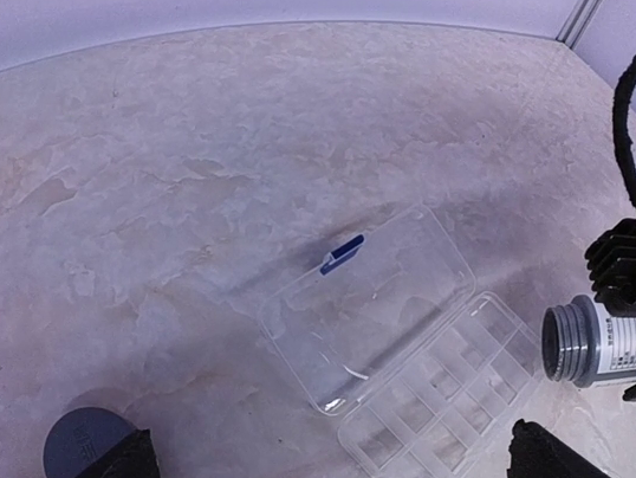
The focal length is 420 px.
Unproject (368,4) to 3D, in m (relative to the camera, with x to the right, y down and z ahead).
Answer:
(0.063, -0.301, 0.477)

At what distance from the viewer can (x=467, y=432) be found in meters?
0.204

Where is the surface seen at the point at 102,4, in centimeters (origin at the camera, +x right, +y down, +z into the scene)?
(-22.1, -24.0, 34.1)

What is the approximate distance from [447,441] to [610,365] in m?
0.095

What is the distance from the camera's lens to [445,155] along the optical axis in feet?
1.095

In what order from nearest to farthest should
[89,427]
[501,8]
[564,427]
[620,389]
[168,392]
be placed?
[89,427] → [168,392] → [564,427] → [620,389] → [501,8]

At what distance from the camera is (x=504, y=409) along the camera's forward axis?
0.214m

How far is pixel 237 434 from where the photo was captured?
0.608 ft

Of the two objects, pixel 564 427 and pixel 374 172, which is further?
pixel 374 172

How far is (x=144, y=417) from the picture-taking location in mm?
181

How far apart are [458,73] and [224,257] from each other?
341mm

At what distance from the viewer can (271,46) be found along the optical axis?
1.264 ft

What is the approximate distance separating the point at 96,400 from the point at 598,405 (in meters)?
0.307

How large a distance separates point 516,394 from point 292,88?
295 mm

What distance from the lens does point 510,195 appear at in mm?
321

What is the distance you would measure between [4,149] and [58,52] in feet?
0.537

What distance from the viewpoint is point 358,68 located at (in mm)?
388

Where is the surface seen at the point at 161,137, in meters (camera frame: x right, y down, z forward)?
(-0.116, -0.075, 0.289)

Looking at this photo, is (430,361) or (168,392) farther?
(430,361)

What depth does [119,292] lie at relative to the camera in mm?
216

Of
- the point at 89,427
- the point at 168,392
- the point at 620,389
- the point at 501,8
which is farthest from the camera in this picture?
the point at 501,8

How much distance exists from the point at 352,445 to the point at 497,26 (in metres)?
0.658

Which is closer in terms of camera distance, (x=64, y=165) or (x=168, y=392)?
(x=168, y=392)
